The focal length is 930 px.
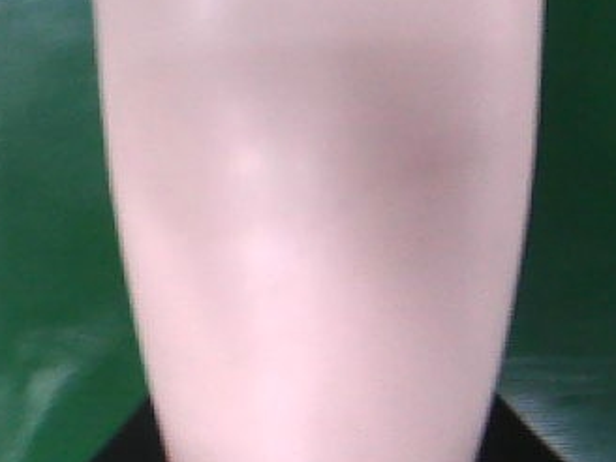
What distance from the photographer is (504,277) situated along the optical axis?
0.092m

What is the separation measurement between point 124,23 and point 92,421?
0.148 m

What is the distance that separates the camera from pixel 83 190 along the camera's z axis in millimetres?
195

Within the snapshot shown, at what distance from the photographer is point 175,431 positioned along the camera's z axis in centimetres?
9.1

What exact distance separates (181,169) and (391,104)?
2.0 cm

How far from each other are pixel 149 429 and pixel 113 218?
109 millimetres

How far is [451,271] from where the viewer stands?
85 mm

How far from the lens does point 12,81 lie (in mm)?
188

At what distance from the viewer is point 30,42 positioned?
185 millimetres

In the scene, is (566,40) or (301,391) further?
(566,40)

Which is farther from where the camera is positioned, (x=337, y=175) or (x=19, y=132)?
(x=19, y=132)

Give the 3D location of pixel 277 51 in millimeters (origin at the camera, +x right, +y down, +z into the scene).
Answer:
(-3, -15, 77)

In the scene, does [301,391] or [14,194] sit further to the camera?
[14,194]

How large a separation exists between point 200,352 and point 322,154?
0.074 ft

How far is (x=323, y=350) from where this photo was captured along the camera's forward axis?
83mm

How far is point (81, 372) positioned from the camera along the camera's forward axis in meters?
0.210

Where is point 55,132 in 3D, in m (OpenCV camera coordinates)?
(-0.052, -0.020, 0.191)

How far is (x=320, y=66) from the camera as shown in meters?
0.077

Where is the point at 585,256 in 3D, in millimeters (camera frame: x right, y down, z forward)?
(59, 5, 198)

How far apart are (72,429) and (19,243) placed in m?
0.045

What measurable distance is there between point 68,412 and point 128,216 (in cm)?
13.4
